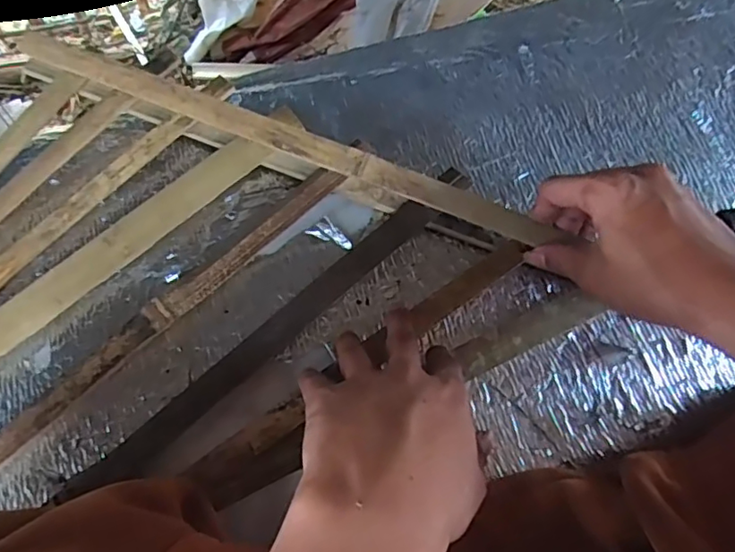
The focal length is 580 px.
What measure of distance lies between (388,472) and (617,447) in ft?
0.79

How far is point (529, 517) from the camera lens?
0.34 meters

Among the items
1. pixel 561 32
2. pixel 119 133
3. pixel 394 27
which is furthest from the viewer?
pixel 394 27

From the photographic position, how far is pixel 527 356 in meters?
0.41

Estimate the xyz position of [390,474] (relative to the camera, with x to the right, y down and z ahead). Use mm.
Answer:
(8, 73, 214)

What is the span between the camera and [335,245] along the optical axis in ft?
1.39

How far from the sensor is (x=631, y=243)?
328 millimetres

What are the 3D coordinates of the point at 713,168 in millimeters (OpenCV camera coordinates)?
(272, -85, 478)

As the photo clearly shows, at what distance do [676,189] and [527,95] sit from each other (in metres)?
0.18

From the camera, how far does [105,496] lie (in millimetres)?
296

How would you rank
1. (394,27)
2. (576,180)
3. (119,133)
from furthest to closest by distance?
1. (394,27)
2. (119,133)
3. (576,180)

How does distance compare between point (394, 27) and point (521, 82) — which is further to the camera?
point (394, 27)

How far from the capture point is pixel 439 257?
0.43 metres

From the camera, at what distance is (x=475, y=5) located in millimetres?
1121

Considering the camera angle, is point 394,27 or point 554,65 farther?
point 394,27

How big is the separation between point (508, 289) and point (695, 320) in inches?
5.36

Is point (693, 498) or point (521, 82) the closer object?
point (693, 498)

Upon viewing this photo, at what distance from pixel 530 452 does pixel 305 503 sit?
0.725 ft

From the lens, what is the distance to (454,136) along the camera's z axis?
46.4cm

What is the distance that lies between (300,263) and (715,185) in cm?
33.0

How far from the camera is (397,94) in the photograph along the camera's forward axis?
0.47 metres

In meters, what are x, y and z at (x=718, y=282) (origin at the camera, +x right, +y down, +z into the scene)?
(0.176, 0.003, 0.304)

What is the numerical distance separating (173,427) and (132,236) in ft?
0.46
